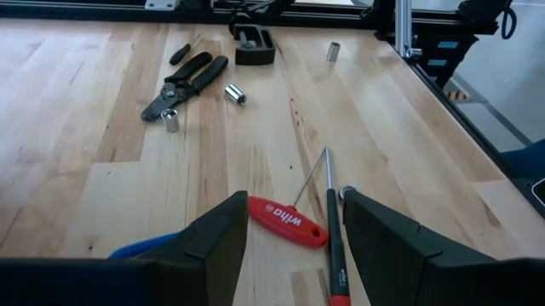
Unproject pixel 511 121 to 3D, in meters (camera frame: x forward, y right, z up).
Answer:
(1.650, 1.435, 0.202)

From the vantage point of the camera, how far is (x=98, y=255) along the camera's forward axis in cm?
21.2

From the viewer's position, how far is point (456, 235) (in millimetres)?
256

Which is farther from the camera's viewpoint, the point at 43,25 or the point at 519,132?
the point at 519,132

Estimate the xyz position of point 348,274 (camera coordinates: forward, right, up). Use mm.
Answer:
(221, 60, -97)

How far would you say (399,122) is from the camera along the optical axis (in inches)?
14.21

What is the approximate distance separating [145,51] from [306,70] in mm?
248

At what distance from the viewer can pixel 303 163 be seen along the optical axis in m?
0.297

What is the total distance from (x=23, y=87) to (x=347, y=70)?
1.439 feet

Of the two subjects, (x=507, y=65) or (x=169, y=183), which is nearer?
(x=169, y=183)

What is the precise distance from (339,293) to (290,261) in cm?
4.4

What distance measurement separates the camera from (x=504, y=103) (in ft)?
5.829

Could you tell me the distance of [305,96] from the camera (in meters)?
0.380

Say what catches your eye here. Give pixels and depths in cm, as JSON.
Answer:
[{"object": "red-handled hex key", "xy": [285, 218], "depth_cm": 23.4}, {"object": "red-handled screwdriver", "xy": [335, 246], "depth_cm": 22.6}]

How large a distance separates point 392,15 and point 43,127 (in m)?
0.583

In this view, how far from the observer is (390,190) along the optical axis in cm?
28.3

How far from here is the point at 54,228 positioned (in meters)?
0.223

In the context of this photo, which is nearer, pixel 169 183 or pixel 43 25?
pixel 169 183
